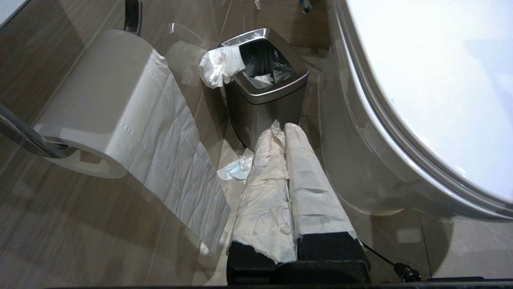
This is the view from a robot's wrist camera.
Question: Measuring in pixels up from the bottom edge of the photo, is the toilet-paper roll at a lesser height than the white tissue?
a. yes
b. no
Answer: a. yes

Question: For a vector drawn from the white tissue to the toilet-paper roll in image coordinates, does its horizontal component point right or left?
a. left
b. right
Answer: a. left

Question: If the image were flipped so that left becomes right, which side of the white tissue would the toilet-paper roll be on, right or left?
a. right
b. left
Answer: a. right

